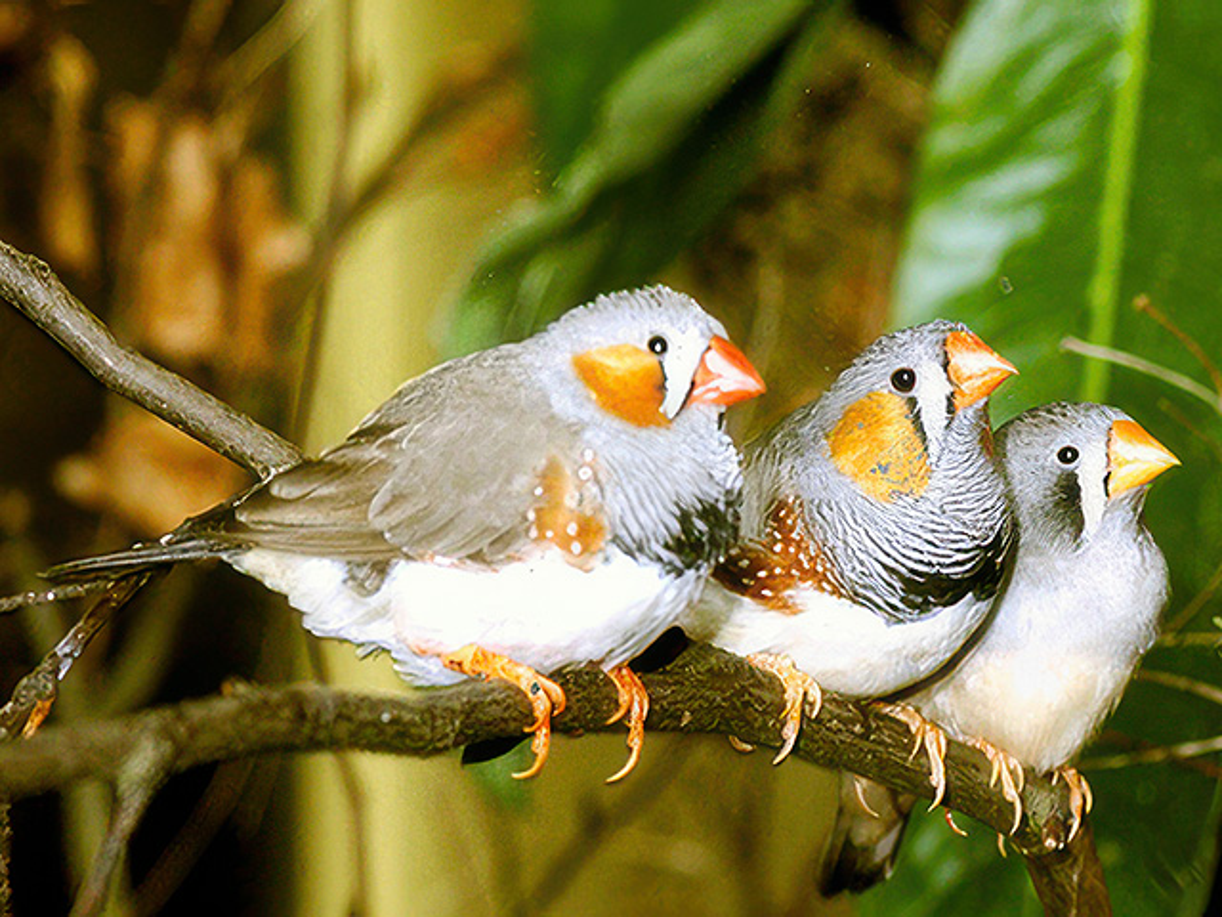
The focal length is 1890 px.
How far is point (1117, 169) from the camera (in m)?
0.339
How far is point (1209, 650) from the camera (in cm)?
34.4
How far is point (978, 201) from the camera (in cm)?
34.2
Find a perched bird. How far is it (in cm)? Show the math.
Location: (506, 505)
Endpoints: (60, 579), (758, 390)
Size in the image = sqrt((758 - 60)^2 + (579 - 390)^2) = 723 px
Actual size: about 9.7 cm
Distance = focal length * actual size / size in the image = 1890 * 9.7 / 723 = 25.4 cm
